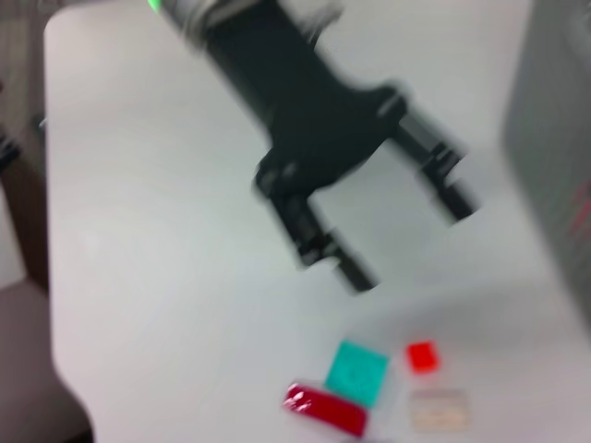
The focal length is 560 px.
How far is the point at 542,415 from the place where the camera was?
0.322 meters

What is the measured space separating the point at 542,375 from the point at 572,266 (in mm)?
67

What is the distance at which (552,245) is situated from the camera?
1.182 ft

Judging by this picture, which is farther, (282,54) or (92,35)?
(92,35)

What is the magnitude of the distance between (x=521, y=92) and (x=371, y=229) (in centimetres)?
13.2

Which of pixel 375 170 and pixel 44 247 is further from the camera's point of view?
pixel 44 247

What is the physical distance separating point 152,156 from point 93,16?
0.206 metres

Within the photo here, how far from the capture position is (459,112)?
0.454m

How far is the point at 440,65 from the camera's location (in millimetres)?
484

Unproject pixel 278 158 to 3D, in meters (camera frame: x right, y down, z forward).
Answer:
(-0.010, -0.030, 0.252)

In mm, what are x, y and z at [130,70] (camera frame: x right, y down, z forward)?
(-157, -141, 517)

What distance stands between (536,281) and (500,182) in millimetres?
82

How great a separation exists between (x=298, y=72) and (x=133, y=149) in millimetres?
236

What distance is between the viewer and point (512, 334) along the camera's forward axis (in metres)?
0.349

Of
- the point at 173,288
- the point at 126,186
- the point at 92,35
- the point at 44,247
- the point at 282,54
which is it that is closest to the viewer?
the point at 282,54

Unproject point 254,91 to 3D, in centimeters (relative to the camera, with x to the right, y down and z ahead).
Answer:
(-2.3, -6.5, 27.3)

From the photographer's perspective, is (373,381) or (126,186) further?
(126,186)

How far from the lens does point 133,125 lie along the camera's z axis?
0.479 meters

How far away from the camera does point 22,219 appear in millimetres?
739

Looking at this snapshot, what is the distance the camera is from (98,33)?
0.550m

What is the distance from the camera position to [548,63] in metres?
0.318

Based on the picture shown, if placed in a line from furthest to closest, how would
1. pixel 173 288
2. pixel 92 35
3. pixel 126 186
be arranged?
1. pixel 92 35
2. pixel 126 186
3. pixel 173 288

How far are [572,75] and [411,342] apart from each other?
179 mm
